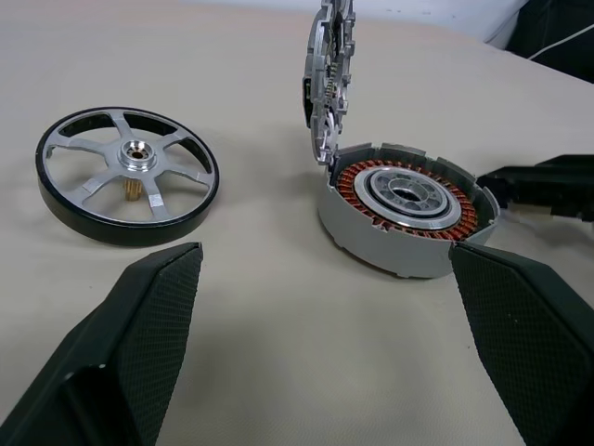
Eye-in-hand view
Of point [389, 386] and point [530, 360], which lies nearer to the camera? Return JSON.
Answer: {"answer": "point [530, 360]"}
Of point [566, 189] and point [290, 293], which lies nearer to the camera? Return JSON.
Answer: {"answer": "point [290, 293]"}
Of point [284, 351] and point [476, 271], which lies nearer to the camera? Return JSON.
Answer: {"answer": "point [476, 271]"}
